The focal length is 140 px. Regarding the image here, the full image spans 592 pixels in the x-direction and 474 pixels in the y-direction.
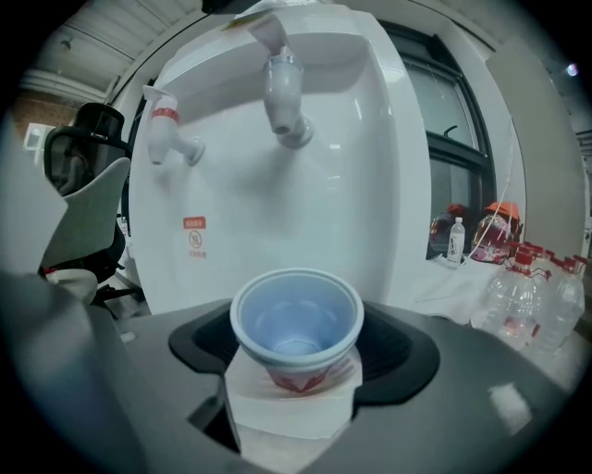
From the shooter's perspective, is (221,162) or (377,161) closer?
(377,161)

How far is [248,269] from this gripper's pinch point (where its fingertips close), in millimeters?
41

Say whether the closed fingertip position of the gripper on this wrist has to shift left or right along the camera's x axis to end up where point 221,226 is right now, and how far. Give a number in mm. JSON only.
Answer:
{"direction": "left", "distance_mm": 60}

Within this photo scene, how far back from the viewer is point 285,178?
10.8 centimetres

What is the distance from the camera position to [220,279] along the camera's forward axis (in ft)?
0.390

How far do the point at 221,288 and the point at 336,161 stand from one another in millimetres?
152

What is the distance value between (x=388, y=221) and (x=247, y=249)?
0.376 feet

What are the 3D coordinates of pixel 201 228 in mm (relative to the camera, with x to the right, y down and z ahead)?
(-91, -3, 118)

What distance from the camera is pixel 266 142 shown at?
0.351 ft

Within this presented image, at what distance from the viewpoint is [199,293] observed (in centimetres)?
12.3

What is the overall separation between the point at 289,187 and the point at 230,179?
55mm

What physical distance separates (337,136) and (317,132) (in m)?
0.017

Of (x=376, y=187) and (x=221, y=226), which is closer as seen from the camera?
(x=376, y=187)

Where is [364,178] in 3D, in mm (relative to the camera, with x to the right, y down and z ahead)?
(53, -42, 99)

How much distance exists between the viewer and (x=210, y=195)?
120 mm

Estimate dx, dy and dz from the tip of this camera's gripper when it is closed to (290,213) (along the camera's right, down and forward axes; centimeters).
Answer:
(0.3, -6.7, 0.3)

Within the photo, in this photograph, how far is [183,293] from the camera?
0.130 meters

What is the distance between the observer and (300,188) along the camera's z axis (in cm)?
10.7

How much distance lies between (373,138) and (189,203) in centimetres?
18.4

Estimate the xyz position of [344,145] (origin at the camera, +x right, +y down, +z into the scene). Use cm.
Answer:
(3.9, -7.0, 10.1)

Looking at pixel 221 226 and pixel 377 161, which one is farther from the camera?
pixel 221 226

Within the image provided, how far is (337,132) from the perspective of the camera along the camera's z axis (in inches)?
3.97

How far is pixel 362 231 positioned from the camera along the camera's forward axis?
0.102m

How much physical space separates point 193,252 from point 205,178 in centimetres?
7.9
